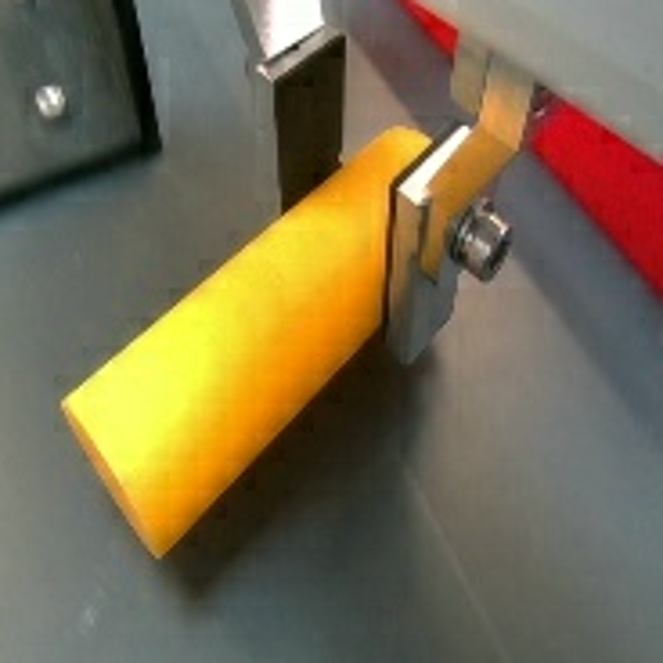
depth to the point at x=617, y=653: 0.115 m.
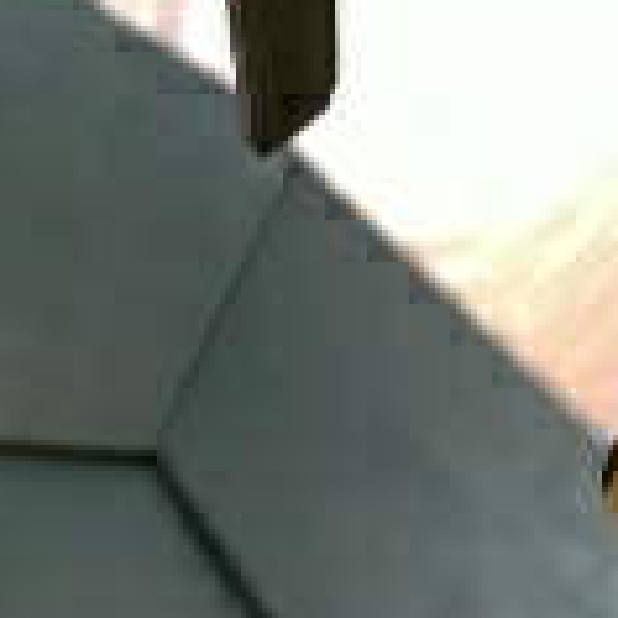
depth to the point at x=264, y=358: 0.536 m.
